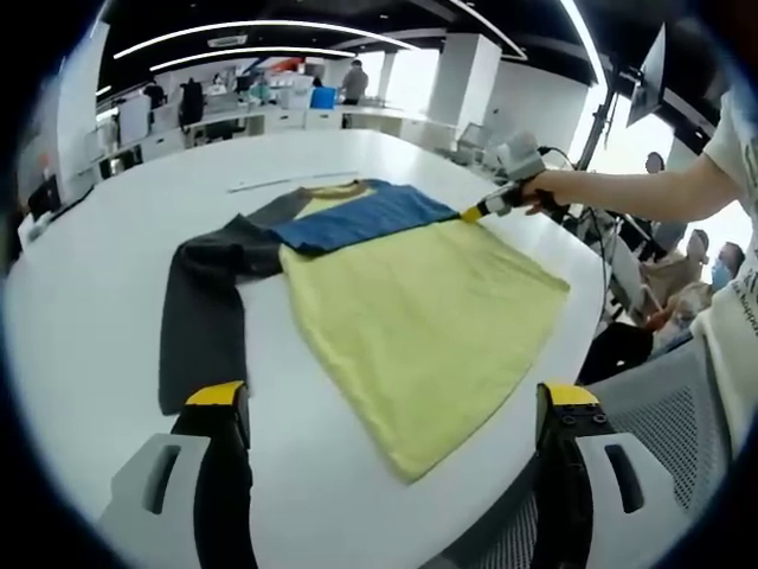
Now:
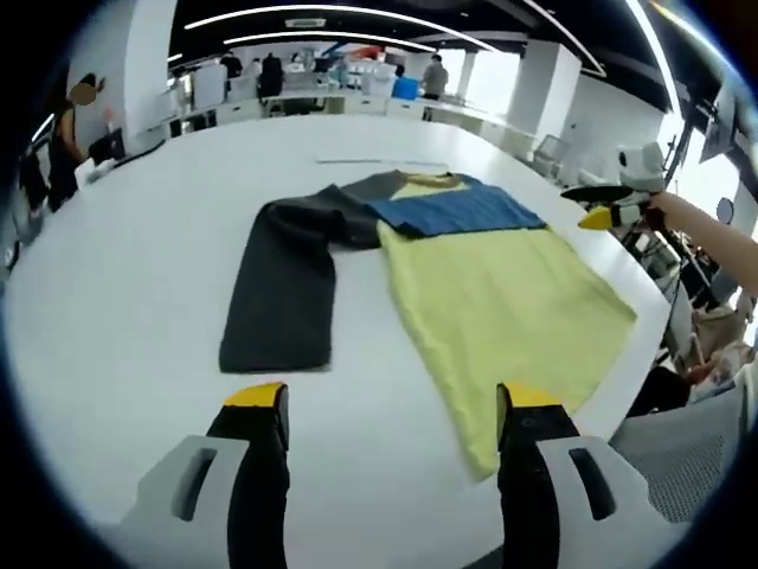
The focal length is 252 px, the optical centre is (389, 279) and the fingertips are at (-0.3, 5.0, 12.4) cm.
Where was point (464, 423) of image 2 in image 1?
[380, 433]
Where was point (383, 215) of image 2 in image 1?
[284, 238]
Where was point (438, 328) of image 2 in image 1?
[343, 343]
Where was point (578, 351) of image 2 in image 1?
[502, 336]
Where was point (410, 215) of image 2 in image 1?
[311, 232]
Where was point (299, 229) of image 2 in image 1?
[206, 267]
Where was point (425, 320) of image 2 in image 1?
[329, 337]
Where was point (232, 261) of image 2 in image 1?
[156, 308]
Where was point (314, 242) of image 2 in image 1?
[219, 277]
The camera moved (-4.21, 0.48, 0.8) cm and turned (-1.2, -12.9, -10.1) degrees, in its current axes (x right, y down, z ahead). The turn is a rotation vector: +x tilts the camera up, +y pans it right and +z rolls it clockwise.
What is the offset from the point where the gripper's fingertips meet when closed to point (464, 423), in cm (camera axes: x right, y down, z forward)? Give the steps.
In image 1: (380, 433)
Lens distortion: too large to triangulate
Estimated depth ≈ 15.0 cm
Right of the camera ≈ 5.3 cm
Down from the camera ≈ 10.1 cm
Offset = (right, down, depth) - fingertips = (5.3, 10.1, 15.0) - (-0.3, 5.0, 12.4) = (5.6, 5.1, 2.6) cm
Between the fingers? no
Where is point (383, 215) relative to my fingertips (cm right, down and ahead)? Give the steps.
In image 1: (284, 238)
Lens distortion: too large to triangulate
Estimated depth ≈ 30.3 cm
Right of the camera ≈ -0.8 cm
Down from the camera ≈ -8.0 cm
Offset = (right, down, depth) - fingertips = (-0.8, -8.0, 30.3) - (-0.3, 5.0, 12.4) = (-0.5, -13.0, 17.9) cm
Between the fingers? no
